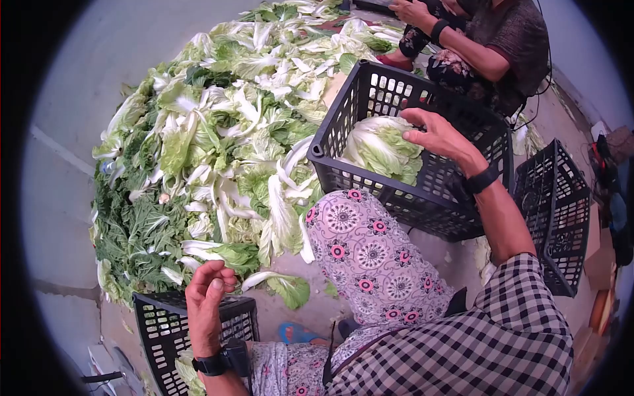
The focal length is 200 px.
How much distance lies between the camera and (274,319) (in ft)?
1.870

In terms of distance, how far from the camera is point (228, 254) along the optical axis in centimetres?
54.5

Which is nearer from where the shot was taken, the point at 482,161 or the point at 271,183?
the point at 482,161

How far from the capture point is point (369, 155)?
1.907 feet

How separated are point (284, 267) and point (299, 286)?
78mm

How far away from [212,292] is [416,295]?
0.293m

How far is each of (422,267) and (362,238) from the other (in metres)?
0.117

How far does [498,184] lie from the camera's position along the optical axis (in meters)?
0.232

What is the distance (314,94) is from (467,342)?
88.9cm

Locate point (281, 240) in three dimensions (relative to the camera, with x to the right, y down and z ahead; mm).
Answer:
(-161, 118, 602)

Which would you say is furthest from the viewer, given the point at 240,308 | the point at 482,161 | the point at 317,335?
the point at 317,335

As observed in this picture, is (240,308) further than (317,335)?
No

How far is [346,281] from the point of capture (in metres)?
0.293

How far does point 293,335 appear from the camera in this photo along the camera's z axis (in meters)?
0.531

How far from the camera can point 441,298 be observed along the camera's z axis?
27.8cm

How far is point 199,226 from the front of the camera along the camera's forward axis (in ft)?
1.771

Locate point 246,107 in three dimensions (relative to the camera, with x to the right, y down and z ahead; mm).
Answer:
(-314, -342, 628)

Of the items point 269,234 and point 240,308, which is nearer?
point 240,308

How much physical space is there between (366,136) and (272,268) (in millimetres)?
509

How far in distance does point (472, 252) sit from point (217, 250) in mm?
857

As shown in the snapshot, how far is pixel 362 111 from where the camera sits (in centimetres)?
63.2

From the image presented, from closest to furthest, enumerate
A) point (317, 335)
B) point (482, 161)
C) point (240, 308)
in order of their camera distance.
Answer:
point (482, 161)
point (240, 308)
point (317, 335)

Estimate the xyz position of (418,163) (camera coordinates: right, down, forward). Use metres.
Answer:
(0.285, -0.131, 0.638)
